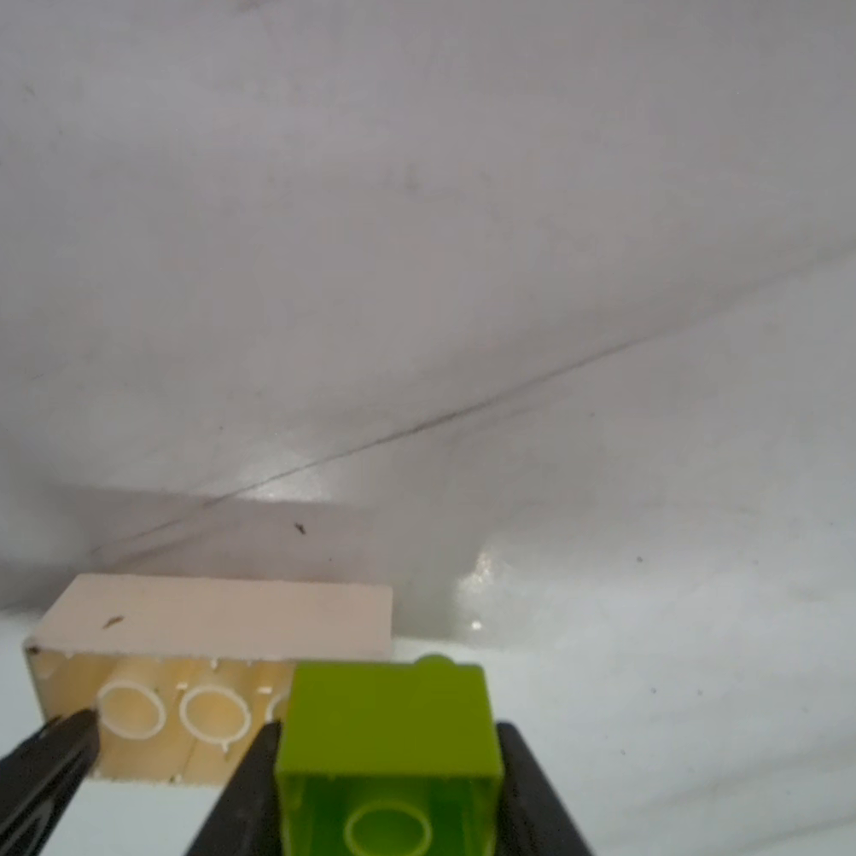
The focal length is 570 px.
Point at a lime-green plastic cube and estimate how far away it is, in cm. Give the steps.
Position in the image: (389, 748)
Edges: (277, 784), (499, 788)
Span in the image = √((499 - 277)² + (788 - 784)²) = 222 px
Real span ≈ 3.1 cm
Depth = focal length × real span / span in the image = 570 × 3.1 / 222 = 8.0 cm
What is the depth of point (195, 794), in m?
0.144
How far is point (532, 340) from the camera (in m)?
0.097
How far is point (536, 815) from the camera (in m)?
0.072
